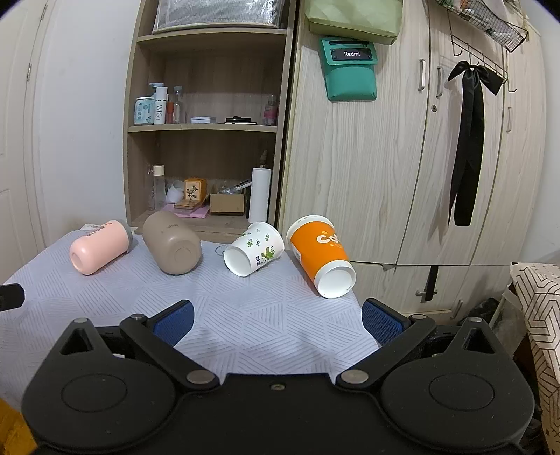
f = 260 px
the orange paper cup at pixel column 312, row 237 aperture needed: 0.066 m
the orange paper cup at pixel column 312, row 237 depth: 0.401 m
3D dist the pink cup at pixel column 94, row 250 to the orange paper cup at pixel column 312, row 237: 0.340 m
